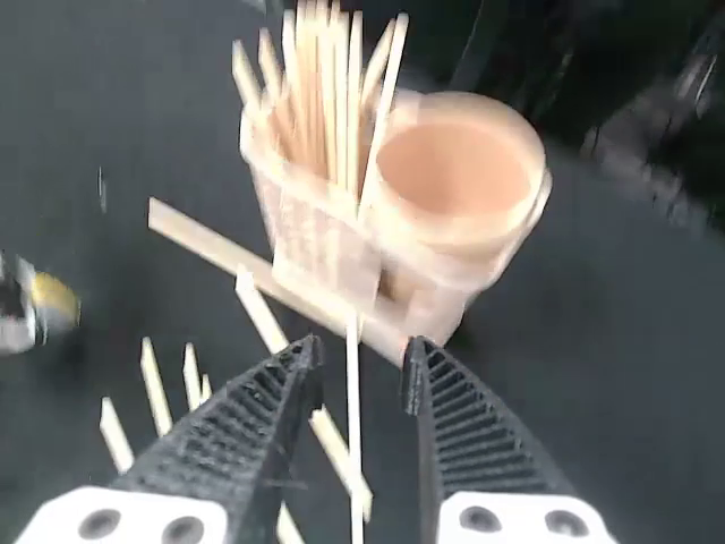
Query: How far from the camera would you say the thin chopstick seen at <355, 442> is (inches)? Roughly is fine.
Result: About 14 inches.
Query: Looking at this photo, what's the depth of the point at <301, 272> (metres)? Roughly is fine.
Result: About 0.38 metres.
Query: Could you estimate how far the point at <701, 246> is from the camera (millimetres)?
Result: About 408 millimetres.
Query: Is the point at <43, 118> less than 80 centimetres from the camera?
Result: Yes.
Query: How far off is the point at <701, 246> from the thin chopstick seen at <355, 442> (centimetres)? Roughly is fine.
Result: About 31 centimetres.
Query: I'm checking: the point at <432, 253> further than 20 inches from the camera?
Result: No.
